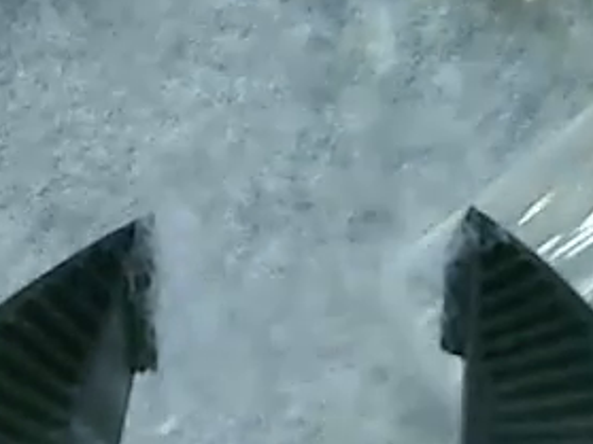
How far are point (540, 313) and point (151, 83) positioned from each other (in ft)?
0.335

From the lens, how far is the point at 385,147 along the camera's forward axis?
194mm

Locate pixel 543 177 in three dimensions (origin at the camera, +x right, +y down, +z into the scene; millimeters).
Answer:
(48, -9, 196)

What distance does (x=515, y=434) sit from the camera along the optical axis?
94 millimetres

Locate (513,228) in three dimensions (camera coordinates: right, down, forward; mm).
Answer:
(43, 1, 200)

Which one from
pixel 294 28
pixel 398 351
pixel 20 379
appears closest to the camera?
pixel 20 379

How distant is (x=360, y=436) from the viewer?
8.51 inches

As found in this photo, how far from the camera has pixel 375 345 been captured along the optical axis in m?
0.209

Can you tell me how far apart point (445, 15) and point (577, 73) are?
2.7 cm

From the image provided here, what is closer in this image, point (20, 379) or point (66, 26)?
point (20, 379)

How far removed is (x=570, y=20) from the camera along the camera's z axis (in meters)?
0.185

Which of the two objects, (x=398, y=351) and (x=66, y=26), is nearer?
(x=66, y=26)

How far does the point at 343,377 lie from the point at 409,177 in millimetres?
46

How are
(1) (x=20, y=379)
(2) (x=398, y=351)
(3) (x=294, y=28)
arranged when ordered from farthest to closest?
(2) (x=398, y=351), (3) (x=294, y=28), (1) (x=20, y=379)

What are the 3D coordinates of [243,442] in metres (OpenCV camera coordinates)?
(-0.012, 0.048, 0.217)

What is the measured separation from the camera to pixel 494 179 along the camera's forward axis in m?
0.196

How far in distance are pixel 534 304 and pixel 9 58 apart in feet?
0.396

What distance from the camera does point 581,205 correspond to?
198mm

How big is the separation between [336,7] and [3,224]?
3.31 inches

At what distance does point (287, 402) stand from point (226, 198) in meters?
0.048

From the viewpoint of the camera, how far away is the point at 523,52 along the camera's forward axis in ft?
0.614

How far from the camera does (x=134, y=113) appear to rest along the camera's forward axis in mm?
193
